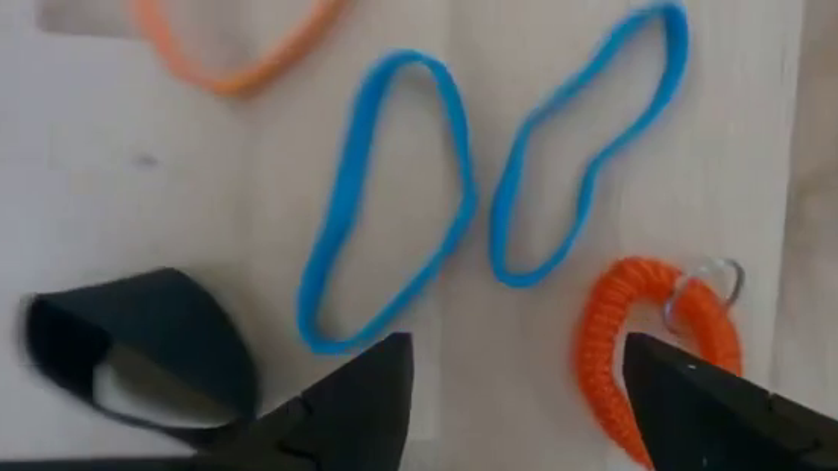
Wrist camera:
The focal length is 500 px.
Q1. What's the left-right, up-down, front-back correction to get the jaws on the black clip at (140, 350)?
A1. 83 mm to the left, 3 mm up and 4 mm back to get there.

